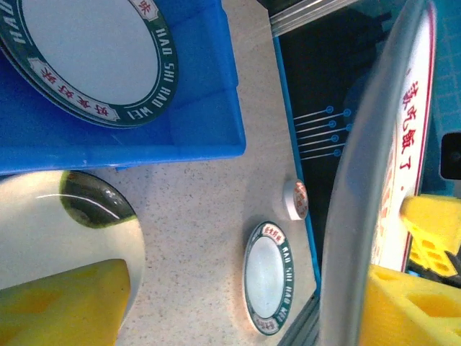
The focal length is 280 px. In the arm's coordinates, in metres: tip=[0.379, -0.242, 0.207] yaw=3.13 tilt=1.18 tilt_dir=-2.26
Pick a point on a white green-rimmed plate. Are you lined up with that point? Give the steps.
White green-rimmed plate: at (101, 58)
Spot straight below the gripper: (5, 270)
Error right in the image ~ 0.027 m
Error up in the image ~ 0.193 m
Image right, in the arm's axes = (cos(yaw), sin(yaw)) = (cos(3.13), sin(3.13)) = (-1.000, 0.012)
Image up, in the arm's axes = (-sin(yaw), cos(yaw)) = (-0.012, -1.000)
Move = error right * image right + error up * image up = 0.027 * (-1.000, 0.012) + 0.193 * (-0.012, -1.000) = (-0.029, -0.193) m
Goal = tip + move = (0.379, -0.242) + (-0.029, -0.193) = (0.350, -0.435) m
Length of the move = sqrt((-0.029)**2 + (-0.193)**2) = 0.195 m
Lined up (within 0.02 m)? 0.195 >= 0.02, so no
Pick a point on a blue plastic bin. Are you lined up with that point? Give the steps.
Blue plastic bin: at (200, 127)
Spot straight below the gripper: (5, 270)
Error right in the image ~ 0.134 m
Error up in the image ~ 0.155 m
Image right, in the arm's axes = (cos(yaw), sin(yaw)) = (cos(3.13), sin(3.13)) = (-1.000, 0.012)
Image up, in the arm's axes = (-sin(yaw), cos(yaw)) = (-0.012, -1.000)
Move = error right * image right + error up * image up = 0.134 * (-1.000, 0.012) + 0.155 * (-0.012, -1.000) = (-0.136, -0.153) m
Goal = tip + move = (0.379, -0.242) + (-0.136, -0.153) = (0.243, -0.395) m
Length of the move = sqrt((-0.136)**2 + (-0.153)**2) = 0.205 m
Lined up (within 0.02 m)? 0.205 >= 0.02, so no
